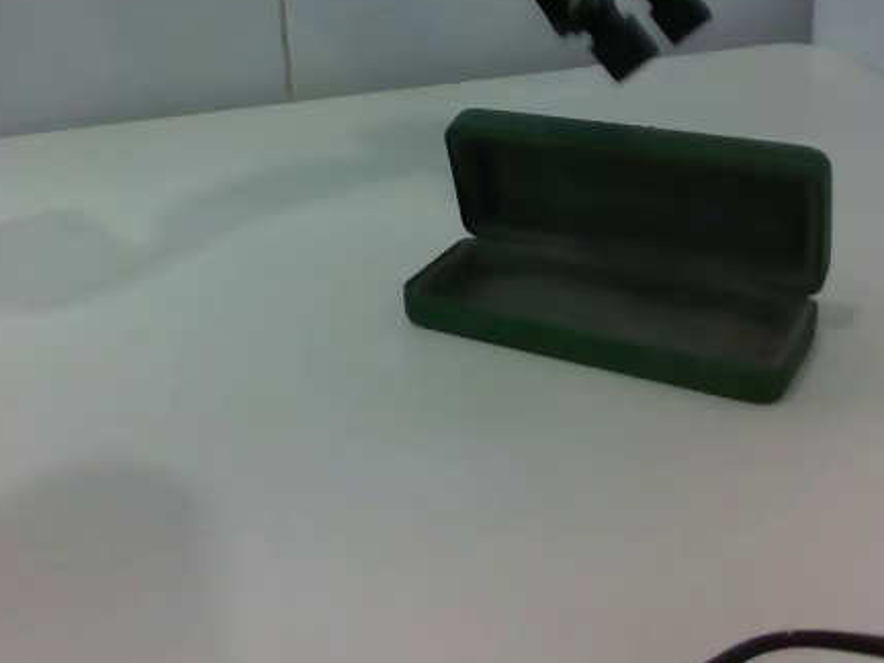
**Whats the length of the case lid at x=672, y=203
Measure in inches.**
I'd put the case lid at x=672, y=203 at 6.6 inches.

